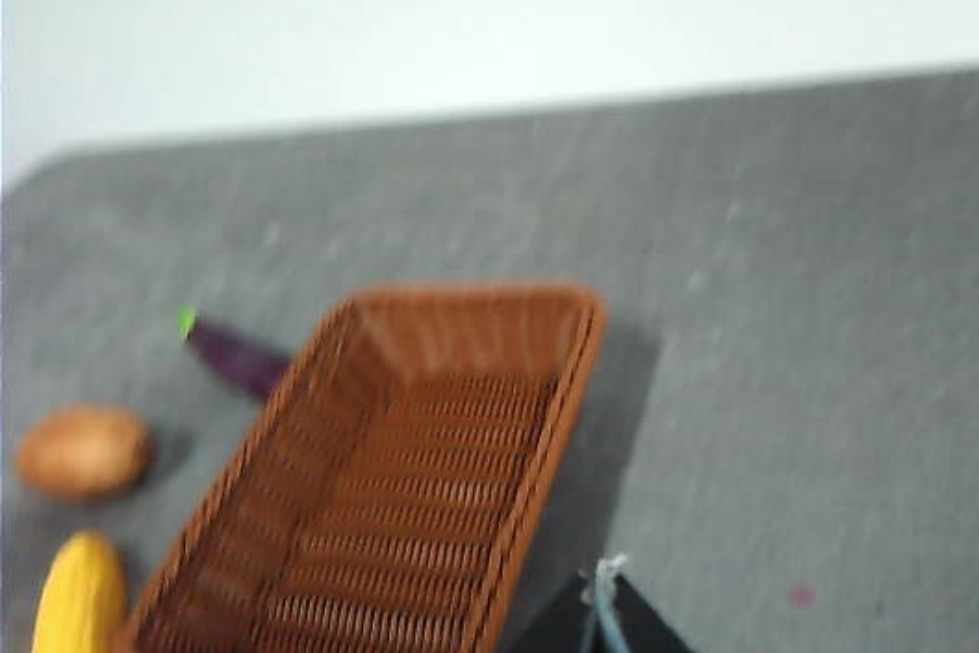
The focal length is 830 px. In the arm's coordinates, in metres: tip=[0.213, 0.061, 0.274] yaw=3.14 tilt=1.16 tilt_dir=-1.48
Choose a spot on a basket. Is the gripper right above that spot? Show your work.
Basket: pixel (330, 590)
Going straight down, the gripper lands: below the picture
Error right in the picture ≈ -0.200 m
Error up in the picture ≈ 0.183 m
Picture right, in the arm's axes = (cos(yaw), sin(yaw)) = (cos(3.14), sin(3.14)) = (-1.000, 0.002)
Picture up, in the arm's axes = (-sin(yaw), cos(yaw)) = (-0.002, -1.000)
Move = error right × picture right + error up × picture up = -0.200 × (-1.000, 0.002) + 0.183 × (-0.002, -1.000) = (0.200, -0.183) m
New position = tip + move = (0.213, 0.061) + (0.200, -0.183) = (0.413, -0.122) m
Distance to move = √(0.200² + (-0.183)²) = 0.271 m
Lined up (within 0.02 m)? 0.271 ≥ 0.02, so no
